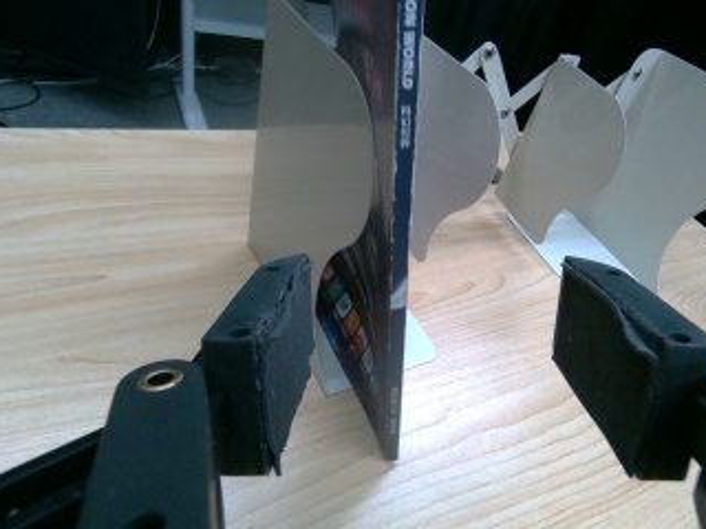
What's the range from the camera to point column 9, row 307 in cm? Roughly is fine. Looks like 28cm.
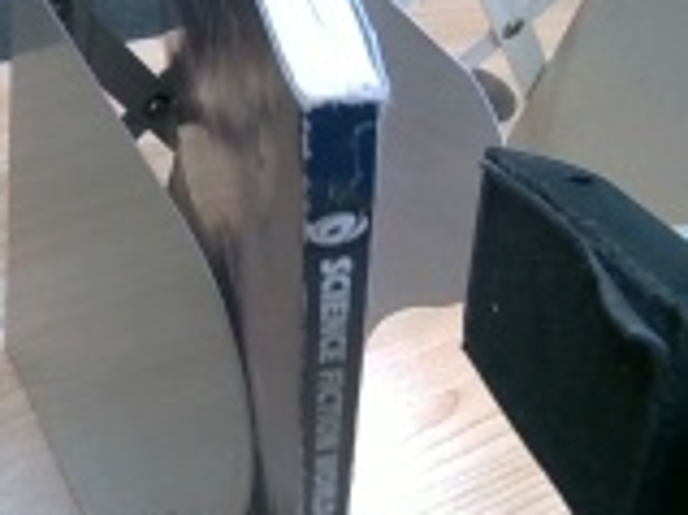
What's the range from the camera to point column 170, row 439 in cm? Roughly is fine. Looks like 21cm.
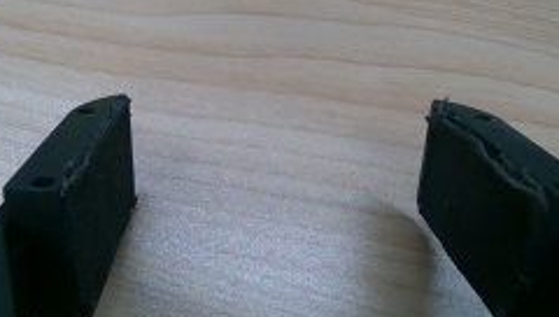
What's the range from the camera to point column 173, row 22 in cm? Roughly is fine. Looks like 13cm.
